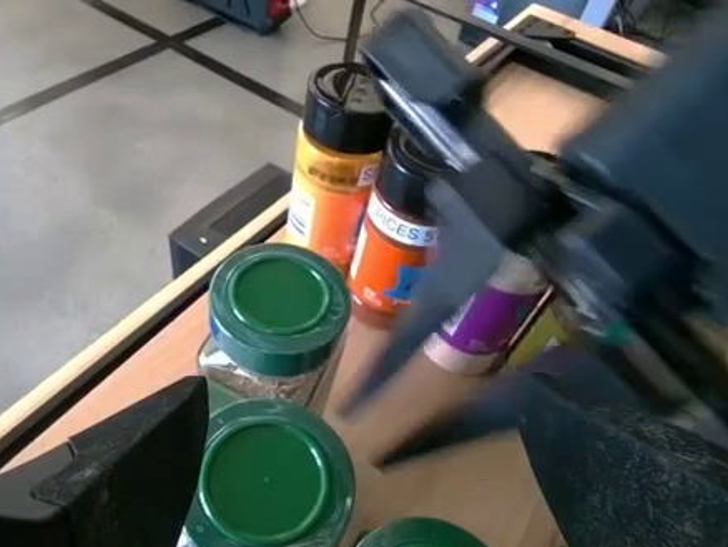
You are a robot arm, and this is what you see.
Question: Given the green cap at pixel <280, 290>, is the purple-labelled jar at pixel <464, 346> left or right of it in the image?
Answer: right

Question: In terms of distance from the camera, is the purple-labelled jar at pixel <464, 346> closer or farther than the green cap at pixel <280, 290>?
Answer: farther

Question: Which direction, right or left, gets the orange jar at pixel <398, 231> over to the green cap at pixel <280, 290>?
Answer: left

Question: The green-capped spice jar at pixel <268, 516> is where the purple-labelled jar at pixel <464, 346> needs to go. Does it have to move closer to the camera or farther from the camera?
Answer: closer

